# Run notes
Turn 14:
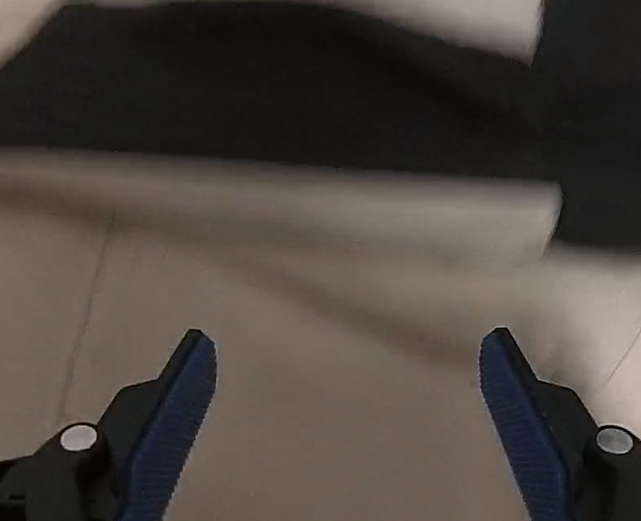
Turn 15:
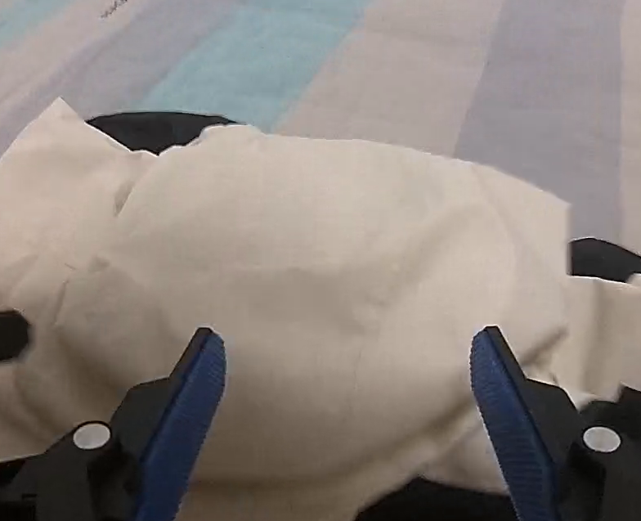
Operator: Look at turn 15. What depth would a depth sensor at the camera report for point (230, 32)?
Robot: 51.1 cm
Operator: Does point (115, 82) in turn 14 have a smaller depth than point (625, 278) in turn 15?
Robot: Yep
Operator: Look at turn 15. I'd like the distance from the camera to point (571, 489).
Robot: 6.7 cm
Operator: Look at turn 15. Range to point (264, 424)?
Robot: 19.9 cm
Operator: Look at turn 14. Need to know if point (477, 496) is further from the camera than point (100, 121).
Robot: Nope
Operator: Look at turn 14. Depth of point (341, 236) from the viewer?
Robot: 13.7 cm
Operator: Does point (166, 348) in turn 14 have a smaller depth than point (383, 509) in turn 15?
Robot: Yep
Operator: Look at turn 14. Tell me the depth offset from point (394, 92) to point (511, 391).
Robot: -5.2 cm
